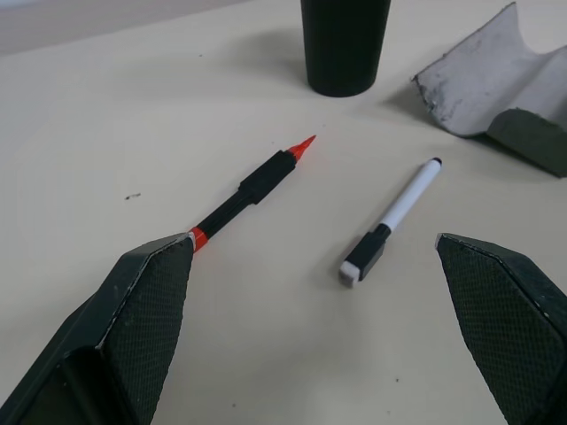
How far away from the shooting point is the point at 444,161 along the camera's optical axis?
0.760 ft

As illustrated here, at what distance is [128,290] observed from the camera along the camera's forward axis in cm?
6.4

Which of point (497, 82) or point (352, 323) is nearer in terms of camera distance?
point (352, 323)

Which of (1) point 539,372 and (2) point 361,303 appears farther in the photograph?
(2) point 361,303

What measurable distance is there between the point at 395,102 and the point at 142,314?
262 mm

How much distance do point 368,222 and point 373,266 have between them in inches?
1.17

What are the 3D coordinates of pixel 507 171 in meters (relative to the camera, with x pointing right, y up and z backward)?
(0.142, 0.027, -0.223)

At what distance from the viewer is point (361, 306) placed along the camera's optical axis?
0.169 metres

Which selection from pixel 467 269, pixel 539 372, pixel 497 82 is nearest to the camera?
pixel 539 372

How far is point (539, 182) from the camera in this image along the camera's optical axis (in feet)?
0.705

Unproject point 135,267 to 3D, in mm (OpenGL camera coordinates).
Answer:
(-30, -11, -70)

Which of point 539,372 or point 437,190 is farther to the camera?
point 437,190

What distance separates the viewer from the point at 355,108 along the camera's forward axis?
0.902 ft

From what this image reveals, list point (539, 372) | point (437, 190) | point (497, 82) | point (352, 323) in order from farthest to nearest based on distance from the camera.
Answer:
point (497, 82), point (437, 190), point (352, 323), point (539, 372)

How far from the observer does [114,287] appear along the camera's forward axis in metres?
0.066

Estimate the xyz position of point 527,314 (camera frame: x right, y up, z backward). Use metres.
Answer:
(0.045, -0.019, -0.065)

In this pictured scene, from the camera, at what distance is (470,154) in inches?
9.24

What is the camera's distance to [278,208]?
21.7 centimetres

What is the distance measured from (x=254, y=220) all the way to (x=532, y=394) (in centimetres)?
16.3

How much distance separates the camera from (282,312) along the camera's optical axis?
169mm

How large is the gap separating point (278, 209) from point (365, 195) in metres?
0.055

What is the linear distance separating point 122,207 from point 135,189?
0.017 m
